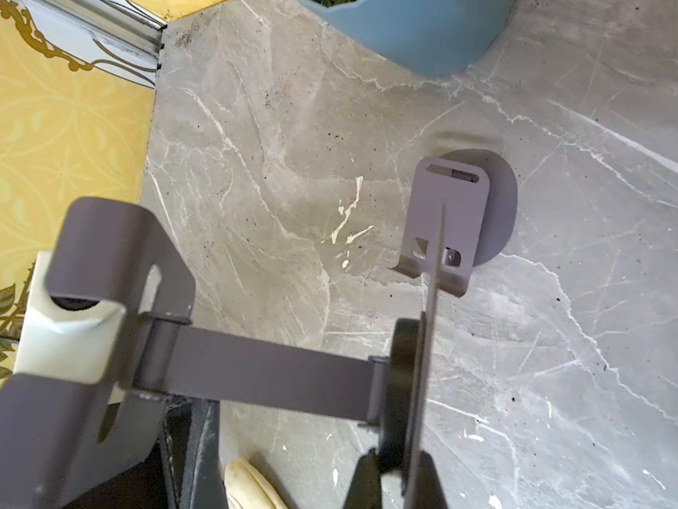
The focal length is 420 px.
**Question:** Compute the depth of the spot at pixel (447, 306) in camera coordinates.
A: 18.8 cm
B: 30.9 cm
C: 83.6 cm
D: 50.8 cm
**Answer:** B

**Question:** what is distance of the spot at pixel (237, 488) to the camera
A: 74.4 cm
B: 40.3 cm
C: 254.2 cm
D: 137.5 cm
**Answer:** B

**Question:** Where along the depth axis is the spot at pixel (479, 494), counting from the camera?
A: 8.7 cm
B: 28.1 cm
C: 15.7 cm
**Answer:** B

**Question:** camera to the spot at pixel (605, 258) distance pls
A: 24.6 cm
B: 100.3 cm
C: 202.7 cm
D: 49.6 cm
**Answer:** A

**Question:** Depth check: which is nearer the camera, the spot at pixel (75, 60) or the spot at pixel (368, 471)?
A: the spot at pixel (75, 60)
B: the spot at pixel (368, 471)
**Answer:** B

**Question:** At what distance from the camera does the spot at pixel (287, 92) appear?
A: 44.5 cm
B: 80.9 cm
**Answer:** A

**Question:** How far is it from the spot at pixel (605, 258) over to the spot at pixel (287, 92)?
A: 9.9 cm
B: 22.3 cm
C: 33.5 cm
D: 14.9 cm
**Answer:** C

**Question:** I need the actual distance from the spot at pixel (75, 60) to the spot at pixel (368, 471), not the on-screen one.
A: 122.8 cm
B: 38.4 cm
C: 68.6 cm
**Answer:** C

